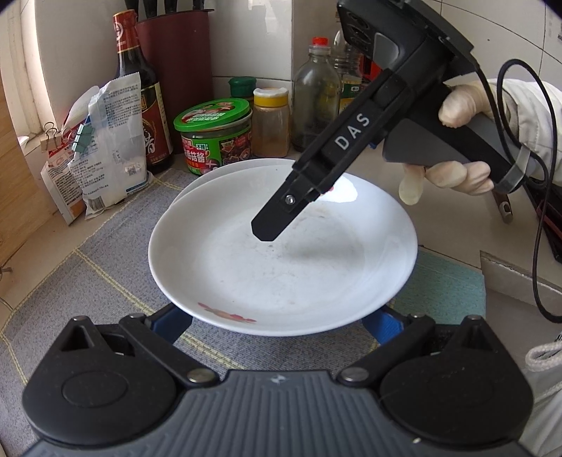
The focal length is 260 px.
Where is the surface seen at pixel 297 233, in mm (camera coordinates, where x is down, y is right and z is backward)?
(-2, 14, -190)

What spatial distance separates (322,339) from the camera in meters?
0.180

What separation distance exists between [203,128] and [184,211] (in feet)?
0.469

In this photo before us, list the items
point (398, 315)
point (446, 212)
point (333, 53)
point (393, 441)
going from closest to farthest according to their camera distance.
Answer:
1. point (393, 441)
2. point (398, 315)
3. point (446, 212)
4. point (333, 53)

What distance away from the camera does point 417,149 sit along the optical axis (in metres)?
0.154

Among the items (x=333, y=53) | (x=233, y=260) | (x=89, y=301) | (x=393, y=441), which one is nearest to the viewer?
(x=393, y=441)

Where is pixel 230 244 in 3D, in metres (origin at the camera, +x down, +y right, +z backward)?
(0.006, -0.034, -0.185)

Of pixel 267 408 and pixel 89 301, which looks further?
pixel 89 301

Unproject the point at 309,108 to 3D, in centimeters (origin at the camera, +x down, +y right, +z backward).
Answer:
(-17.5, 4.3, -32.9)

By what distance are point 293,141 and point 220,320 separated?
325mm

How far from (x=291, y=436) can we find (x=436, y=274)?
233 millimetres

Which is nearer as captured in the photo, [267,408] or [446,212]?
[267,408]

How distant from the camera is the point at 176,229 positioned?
171mm

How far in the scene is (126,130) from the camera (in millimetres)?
260

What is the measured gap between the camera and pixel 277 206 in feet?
0.478

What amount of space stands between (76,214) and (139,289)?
17.8 cm

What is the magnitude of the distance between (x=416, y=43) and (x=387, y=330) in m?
0.151

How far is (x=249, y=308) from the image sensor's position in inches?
5.78

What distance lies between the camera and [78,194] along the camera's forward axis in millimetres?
270

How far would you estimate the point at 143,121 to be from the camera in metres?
0.285

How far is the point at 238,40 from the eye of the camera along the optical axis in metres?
0.318

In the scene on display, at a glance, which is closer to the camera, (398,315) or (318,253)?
(398,315)

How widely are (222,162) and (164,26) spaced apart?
22.4cm
